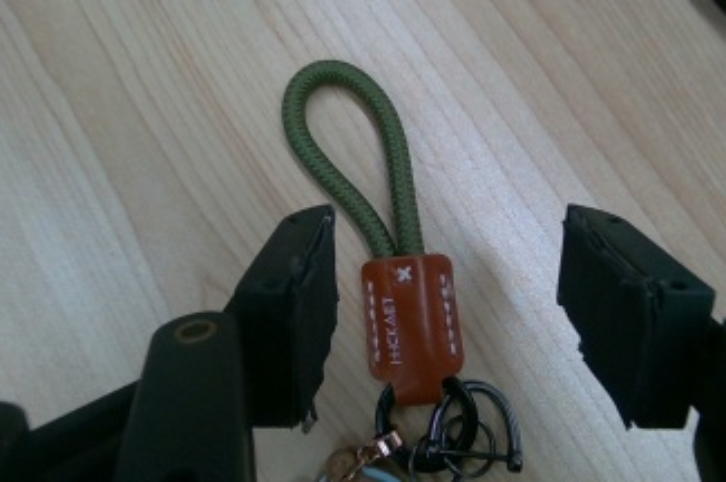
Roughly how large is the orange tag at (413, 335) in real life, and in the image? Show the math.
True size: about 3.9 cm
Edges: (405, 258), (421, 402)
Size in the image = sqrt((421 - 405)^2 + (402 - 258)^2) = 145 px
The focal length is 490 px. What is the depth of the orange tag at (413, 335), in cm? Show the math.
Distance from the camera = focal length * true size / size in the image = 490 * 3.9 / 145 = 13.2 cm
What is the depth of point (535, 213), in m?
0.146
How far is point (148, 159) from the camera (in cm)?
14.8
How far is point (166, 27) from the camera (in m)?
0.155
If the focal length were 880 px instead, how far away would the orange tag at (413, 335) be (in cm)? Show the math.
Distance from the camera = focal length * true size / size in the image = 880 * 3.9 / 145 = 23.7 cm
